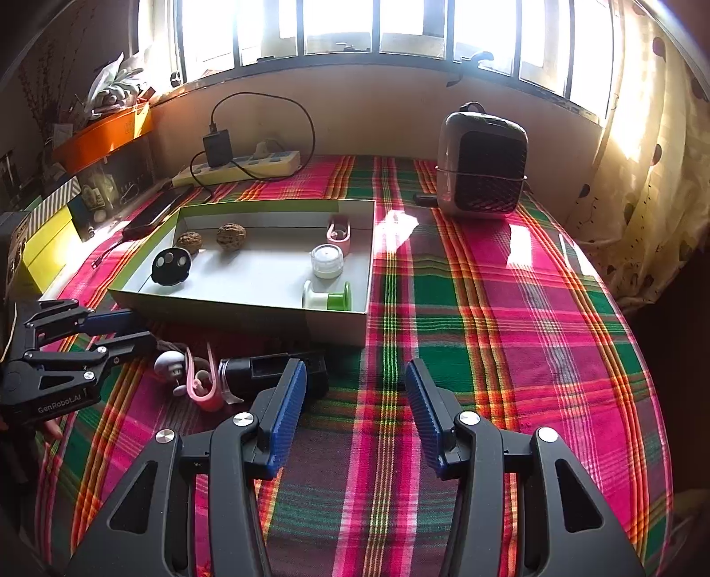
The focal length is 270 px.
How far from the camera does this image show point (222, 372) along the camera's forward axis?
146 mm

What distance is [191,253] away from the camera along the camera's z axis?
0.255m

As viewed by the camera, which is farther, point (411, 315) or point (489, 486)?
point (411, 315)

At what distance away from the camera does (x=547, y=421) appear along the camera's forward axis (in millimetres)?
135

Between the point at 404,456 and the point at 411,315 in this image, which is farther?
the point at 411,315

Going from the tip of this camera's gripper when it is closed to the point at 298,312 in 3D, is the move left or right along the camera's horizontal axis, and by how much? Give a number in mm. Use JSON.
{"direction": "left", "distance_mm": 34}

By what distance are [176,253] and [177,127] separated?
1.534 ft

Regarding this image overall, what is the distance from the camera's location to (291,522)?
0.344ft

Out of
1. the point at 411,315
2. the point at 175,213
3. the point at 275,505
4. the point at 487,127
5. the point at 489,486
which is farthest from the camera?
the point at 175,213

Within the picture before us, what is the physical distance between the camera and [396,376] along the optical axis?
0.548 ft

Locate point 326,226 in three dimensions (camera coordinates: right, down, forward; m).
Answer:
(-0.028, -0.076, 0.282)

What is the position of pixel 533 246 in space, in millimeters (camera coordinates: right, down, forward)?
(222, -64, 279)

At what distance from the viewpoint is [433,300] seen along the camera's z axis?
0.216 meters

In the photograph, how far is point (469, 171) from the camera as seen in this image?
261mm

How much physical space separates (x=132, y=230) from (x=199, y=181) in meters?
0.162

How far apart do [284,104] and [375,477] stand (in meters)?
0.582

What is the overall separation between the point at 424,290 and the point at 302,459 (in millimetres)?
160

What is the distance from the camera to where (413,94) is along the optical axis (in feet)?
1.291

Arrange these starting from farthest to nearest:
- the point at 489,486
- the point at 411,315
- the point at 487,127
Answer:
the point at 487,127
the point at 411,315
the point at 489,486

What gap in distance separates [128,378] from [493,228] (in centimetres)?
41.3

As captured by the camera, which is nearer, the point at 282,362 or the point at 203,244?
the point at 282,362

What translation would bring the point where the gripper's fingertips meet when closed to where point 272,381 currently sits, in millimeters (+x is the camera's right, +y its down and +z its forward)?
(-47, 11, 16)

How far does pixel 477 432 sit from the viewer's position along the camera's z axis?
6.8cm

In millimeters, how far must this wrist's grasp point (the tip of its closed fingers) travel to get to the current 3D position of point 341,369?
45

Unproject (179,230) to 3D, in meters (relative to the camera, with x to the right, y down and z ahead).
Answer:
(-0.214, -0.083, 0.279)

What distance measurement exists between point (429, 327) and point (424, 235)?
12.7cm

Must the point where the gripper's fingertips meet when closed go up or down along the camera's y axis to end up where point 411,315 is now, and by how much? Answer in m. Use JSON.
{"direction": "up", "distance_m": 0.023}
